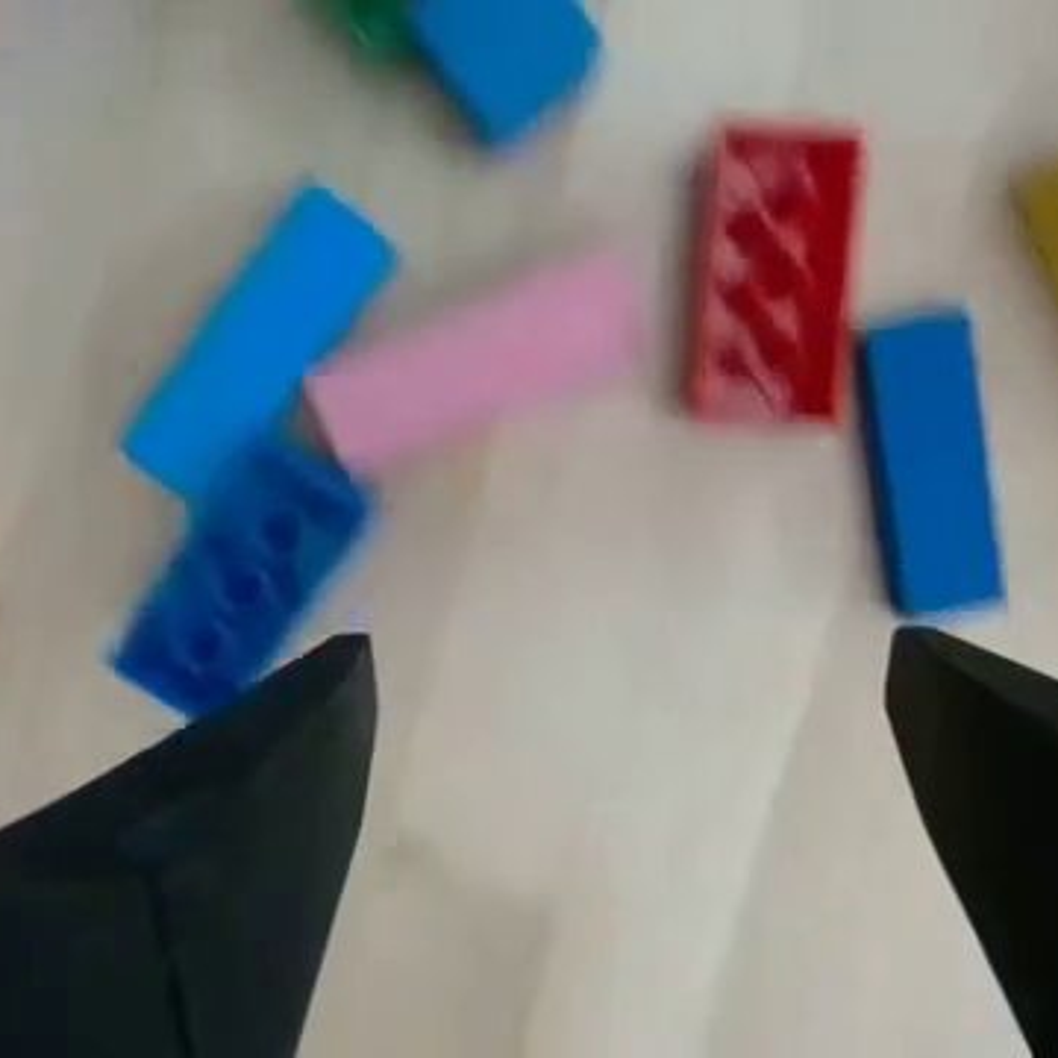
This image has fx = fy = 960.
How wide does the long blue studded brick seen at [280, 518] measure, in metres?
Looks like 0.031 metres.
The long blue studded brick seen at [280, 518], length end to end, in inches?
It comes to about 2.6 inches.
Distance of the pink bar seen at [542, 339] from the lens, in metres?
Depth: 0.216 metres.
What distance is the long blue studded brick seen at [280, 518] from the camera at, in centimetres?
Maybe 21.5 centimetres.
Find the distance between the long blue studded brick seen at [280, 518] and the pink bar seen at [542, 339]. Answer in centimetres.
Roughly 7.1 centimetres in a straight line.
